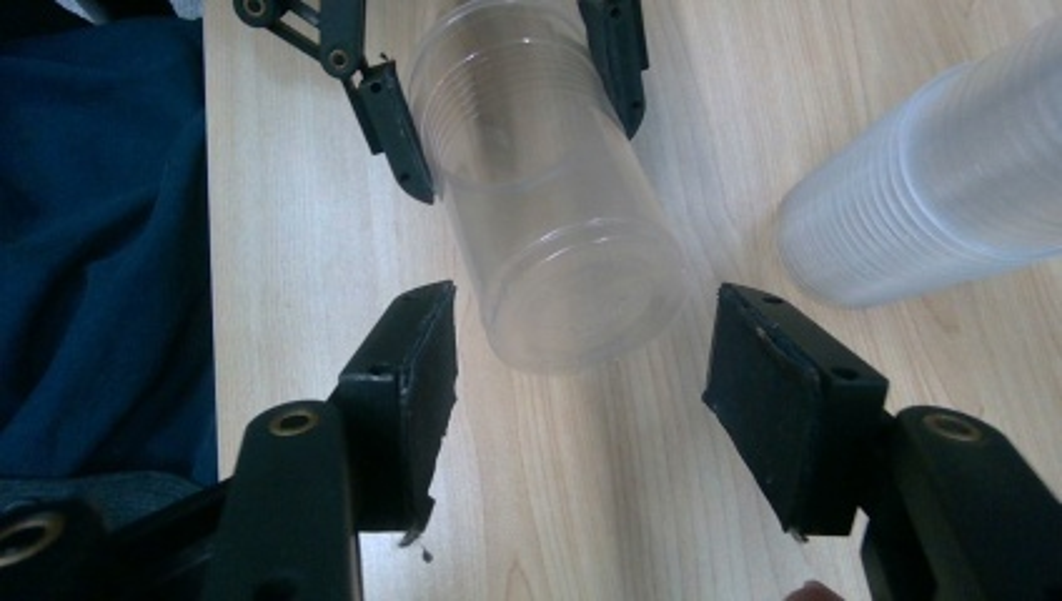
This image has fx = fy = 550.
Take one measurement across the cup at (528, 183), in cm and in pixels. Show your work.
Physical span ~ 5.0 cm
Edges: (449, 211), (629, 148)
Span in the image = sqrt((629 - 449)**2 + (211 - 148)**2) = 191 px
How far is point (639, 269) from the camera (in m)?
0.122
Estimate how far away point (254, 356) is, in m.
0.255
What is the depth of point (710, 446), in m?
0.249
